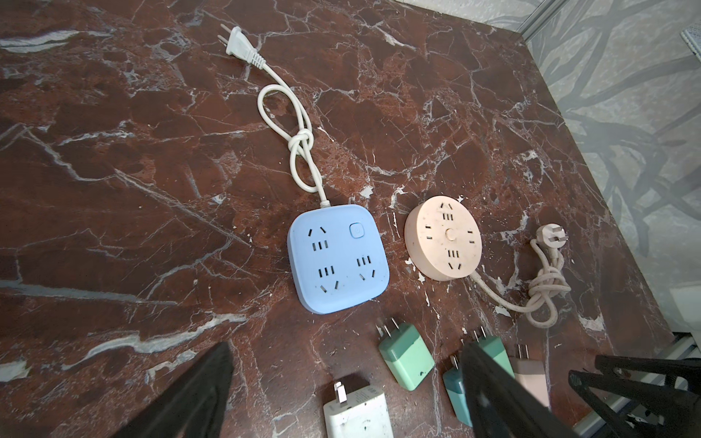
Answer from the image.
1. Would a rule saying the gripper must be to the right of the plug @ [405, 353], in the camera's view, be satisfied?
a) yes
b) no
b) no
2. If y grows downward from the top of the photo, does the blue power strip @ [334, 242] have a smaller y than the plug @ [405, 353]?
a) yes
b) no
a) yes
